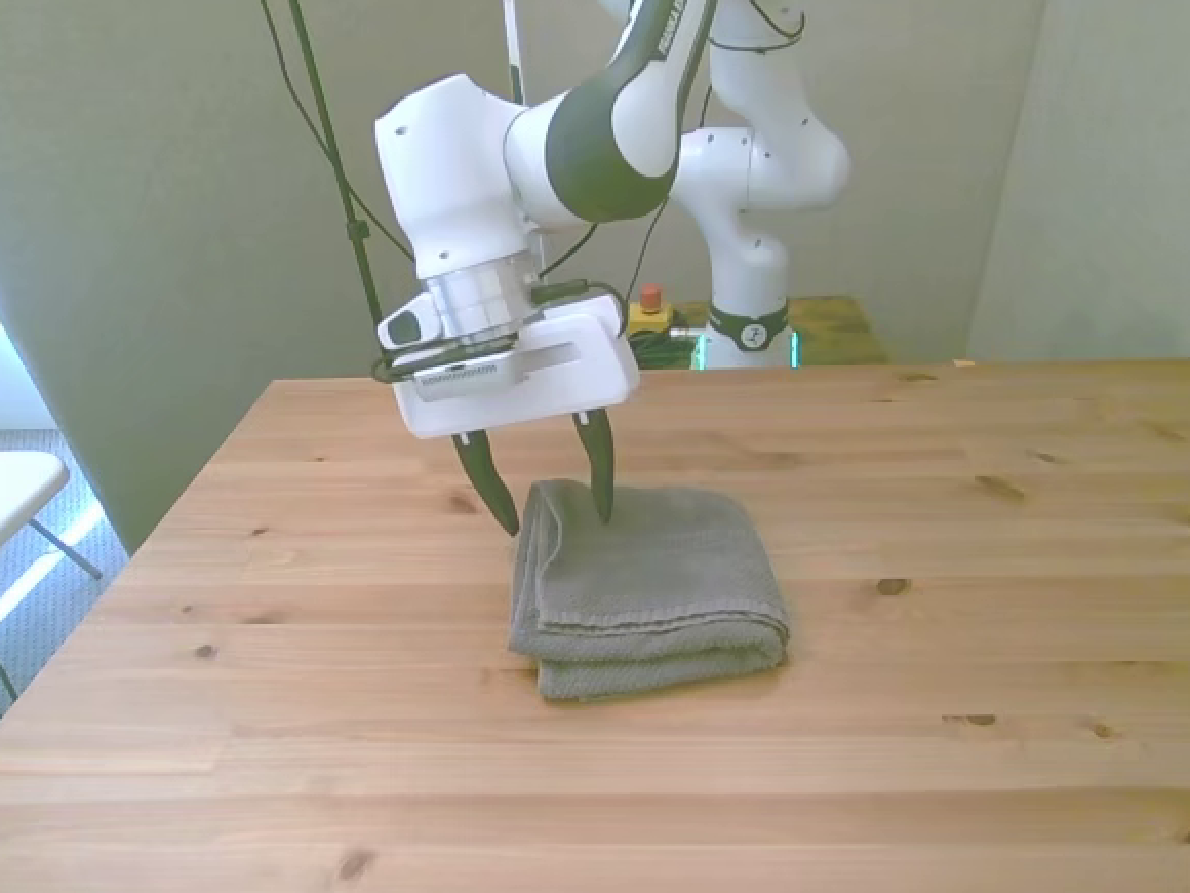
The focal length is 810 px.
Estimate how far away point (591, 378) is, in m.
0.604
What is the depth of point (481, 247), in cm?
57.8
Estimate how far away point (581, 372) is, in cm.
60.5
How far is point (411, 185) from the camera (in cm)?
56.3
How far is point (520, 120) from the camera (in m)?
0.609
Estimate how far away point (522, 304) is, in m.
0.599
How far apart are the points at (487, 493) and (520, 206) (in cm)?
23.4
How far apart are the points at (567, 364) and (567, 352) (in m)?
0.009
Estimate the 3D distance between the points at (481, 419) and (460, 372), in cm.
4.0
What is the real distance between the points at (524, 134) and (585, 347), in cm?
16.1
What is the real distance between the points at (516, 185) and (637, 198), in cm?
10.1
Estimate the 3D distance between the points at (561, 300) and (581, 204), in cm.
7.3
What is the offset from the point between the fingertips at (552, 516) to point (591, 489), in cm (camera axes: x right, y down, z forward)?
3.4, -2.5, -3.4
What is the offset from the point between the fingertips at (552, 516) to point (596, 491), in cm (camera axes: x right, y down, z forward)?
3.7, -2.3, -3.5
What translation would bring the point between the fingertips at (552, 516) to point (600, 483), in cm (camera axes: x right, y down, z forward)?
4.1, -2.9, -2.9
